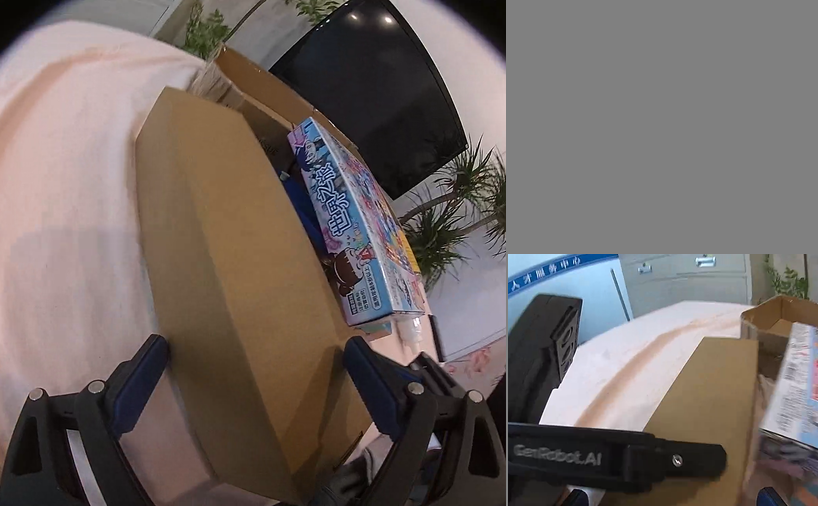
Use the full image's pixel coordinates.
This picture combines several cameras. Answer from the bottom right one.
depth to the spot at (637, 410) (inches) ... 14.9
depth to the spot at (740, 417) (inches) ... 6.0
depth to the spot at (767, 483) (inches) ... 8.7
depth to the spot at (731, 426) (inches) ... 5.8
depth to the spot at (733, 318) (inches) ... 28.2
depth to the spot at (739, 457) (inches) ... 5.0
